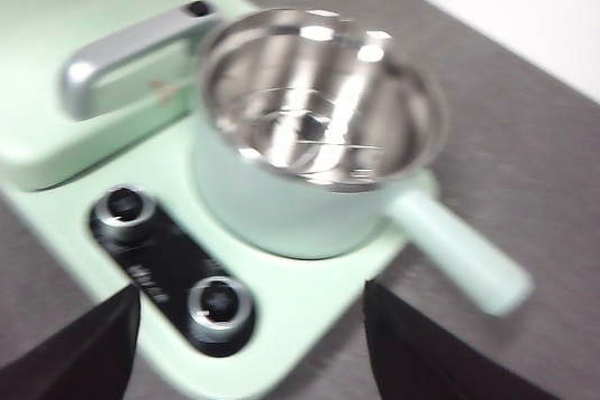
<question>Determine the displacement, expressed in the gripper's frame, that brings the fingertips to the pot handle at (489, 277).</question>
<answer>right by 12.9 centimetres; down by 7.8 centimetres; forward by 13.3 centimetres</answer>
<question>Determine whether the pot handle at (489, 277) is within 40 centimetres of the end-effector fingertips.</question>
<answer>yes</answer>
